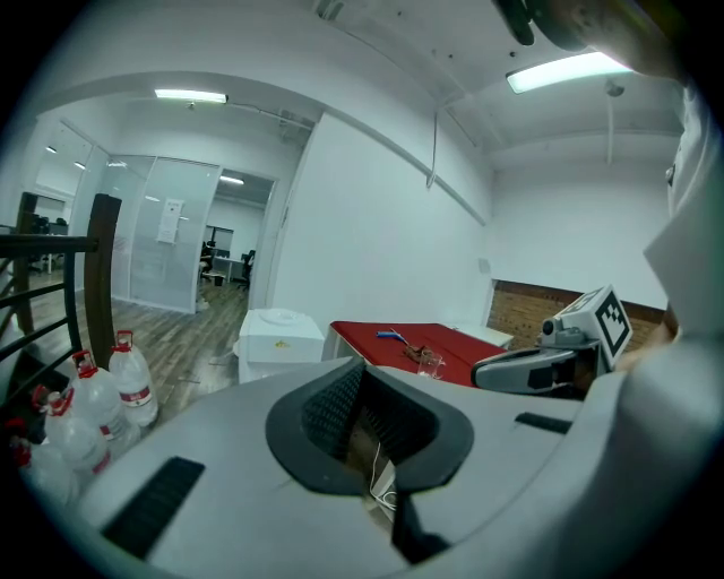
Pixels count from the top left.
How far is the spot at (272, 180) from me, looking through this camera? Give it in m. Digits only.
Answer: 2.242
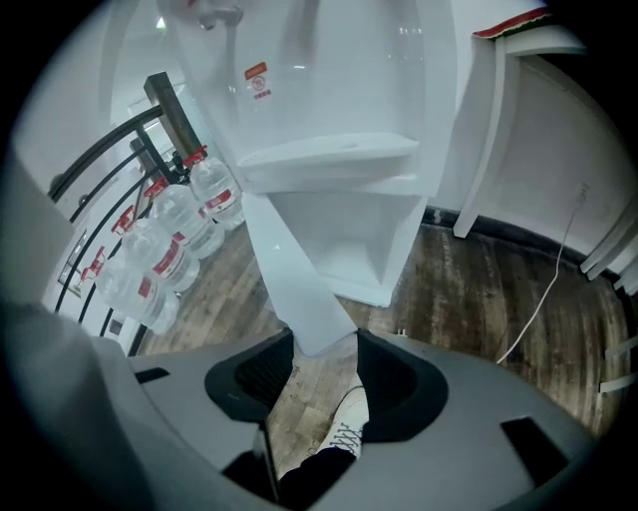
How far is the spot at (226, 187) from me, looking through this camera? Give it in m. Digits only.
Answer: 0.770
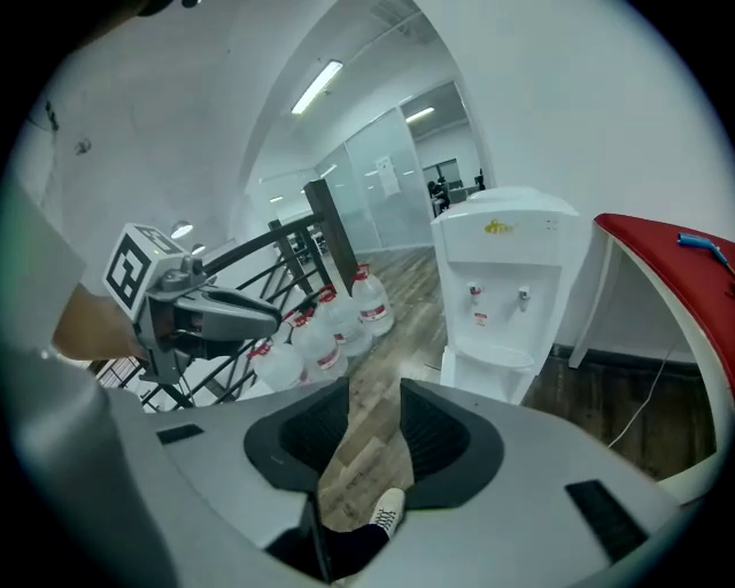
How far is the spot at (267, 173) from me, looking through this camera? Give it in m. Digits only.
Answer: 2.747
